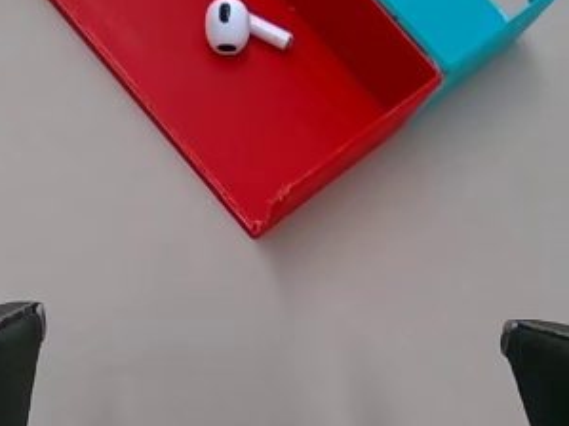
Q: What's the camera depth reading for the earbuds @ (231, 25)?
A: Somewhere near 26.0 cm.
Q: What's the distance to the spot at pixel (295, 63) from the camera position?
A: 27.4 cm or so.
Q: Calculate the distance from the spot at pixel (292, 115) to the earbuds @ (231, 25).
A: Straight line: 3.6 cm.
